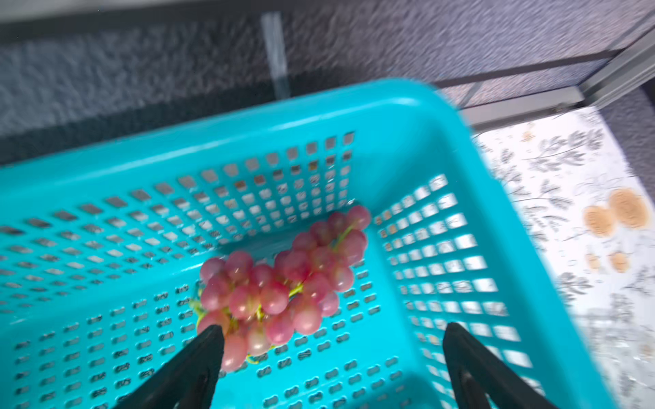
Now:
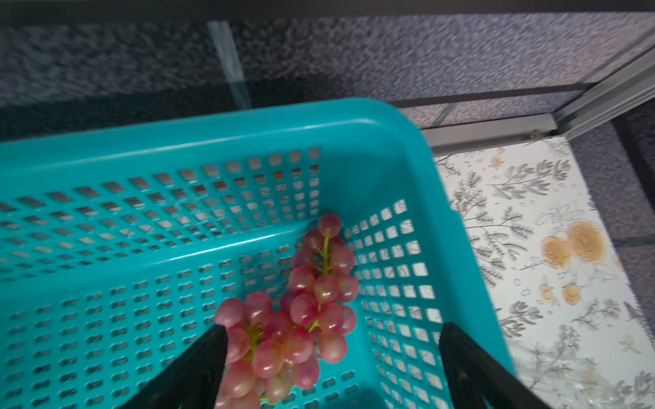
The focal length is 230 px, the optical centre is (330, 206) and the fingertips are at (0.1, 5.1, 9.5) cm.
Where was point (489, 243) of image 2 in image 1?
[529, 217]
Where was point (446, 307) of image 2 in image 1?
[501, 277]
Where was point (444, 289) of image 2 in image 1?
[497, 257]
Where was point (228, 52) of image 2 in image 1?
[276, 45]
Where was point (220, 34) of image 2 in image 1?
[271, 27]
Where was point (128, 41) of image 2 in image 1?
[188, 41]
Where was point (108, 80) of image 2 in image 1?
[166, 82]
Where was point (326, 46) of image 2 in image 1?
[366, 31]
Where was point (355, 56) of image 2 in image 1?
[391, 39]
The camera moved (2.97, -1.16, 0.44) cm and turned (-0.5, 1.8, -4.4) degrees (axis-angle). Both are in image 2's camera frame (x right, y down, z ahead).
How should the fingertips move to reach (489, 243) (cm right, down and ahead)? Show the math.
Same point in image 1: (529, 217)
Lens distortion: small
Without the rotation = (529, 217) rotated by (0.5, -1.8, 4.4) degrees = (515, 229)
Parallax in x = 515 − 489 = 26 px
Pixels from centre = 515 − 330 = 185 px
Depth = (focal length × move right − pixels from centre × move ahead) ÷ parallax = (230 × 2.97 − 185 × 0.44) ÷ 26 = (683.1 − 81.4) ÷ 26 = 601.7 ÷ 26 = 23.1 cm
Right of the camera ≈ 16.0 cm
Down from the camera ≈ 3.5 cm
Offset = (right, down, depth) − fingertips = (16.0, 3.5, 23.1) − (0.1, 5.1, 9.5) = (15.9, -1.6, 13.6) cm
Would closing now pinch that exact spot? no
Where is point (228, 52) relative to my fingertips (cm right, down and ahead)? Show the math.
Same point in image 1: (276, 45)
Lens distortion: small
Without the rotation = (276, 45) rotated by (0.5, -1.8, 4.4) degrees = (281, 37)
Parallax in x = 281 − 228 = 53 px
Pixels from centre = 281 − 330 = -49 px
Depth = (focal length × move right − pixels from centre × move ahead) ÷ parallax = (230 × 2.97 − (-49) × 0.44) ÷ 53 = (683.1 − (-21.56)) ÷ 53 = 704.66 ÷ 53 = 13.3 cm
Right of the camera ≈ -5.9 cm
Down from the camera ≈ -8.3 cm
Offset = (right, down, depth) − fingertips = (-5.9, -8.3, 13.3) − (0.1, 5.1, 9.5) = (-6.0, -13.4, 3.8) cm
Would closing now pinch that exact spot? no
